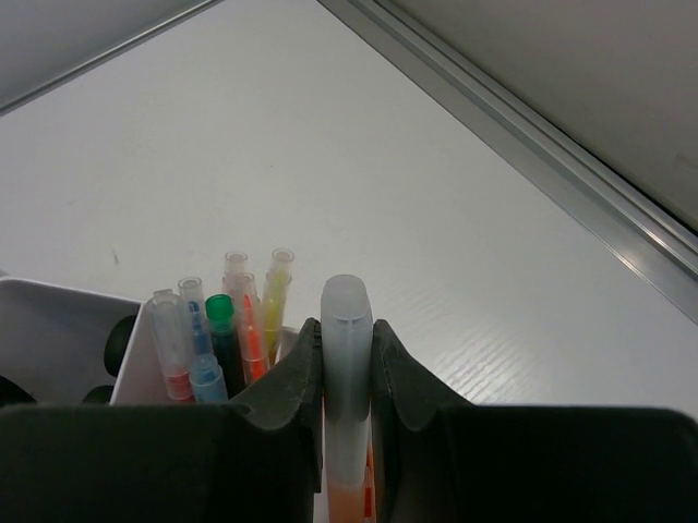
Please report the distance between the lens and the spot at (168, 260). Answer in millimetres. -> 301 millimeters
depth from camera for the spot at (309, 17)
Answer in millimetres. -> 406 millimeters
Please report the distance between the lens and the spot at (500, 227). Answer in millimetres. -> 286 millimeters
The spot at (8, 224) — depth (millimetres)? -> 333 millimeters
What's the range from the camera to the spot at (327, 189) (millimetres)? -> 314 millimeters
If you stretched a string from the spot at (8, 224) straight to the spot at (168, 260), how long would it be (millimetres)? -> 147 millimeters
